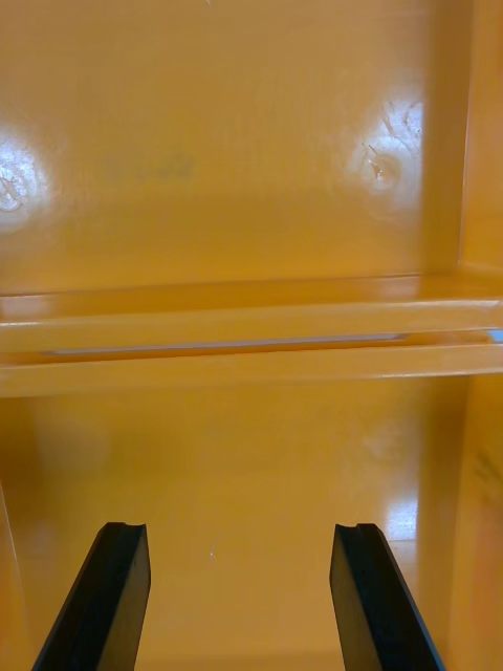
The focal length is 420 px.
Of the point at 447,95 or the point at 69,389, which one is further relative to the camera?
the point at 447,95

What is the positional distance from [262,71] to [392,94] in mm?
70

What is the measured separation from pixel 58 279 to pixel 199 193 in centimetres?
9.5

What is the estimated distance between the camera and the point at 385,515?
10.81 inches

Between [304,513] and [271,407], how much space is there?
0.258 ft

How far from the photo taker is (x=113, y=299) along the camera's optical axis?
219 mm

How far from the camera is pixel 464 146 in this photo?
0.740 feet

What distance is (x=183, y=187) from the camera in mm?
227

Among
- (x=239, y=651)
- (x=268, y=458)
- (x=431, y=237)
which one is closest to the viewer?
(x=431, y=237)

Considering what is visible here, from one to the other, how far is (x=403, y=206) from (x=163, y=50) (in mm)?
152

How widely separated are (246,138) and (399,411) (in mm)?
185

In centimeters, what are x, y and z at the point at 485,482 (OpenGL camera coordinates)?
(14.2, -8.6, -23.9)

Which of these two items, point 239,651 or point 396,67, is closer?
point 396,67

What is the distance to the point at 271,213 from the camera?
23.1 centimetres

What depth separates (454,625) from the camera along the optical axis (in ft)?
0.924

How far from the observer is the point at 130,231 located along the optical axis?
0.231 m

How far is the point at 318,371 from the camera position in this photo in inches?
7.06

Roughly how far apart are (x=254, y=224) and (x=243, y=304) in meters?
0.065

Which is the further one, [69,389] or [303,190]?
[303,190]

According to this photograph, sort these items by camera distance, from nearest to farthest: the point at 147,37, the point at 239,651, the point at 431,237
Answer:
the point at 147,37, the point at 431,237, the point at 239,651

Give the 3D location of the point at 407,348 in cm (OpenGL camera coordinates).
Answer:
(7.0, -0.6, -17.6)

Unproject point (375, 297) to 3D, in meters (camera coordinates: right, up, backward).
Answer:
(0.064, 0.018, -0.197)

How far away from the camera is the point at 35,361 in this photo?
18.4 centimetres
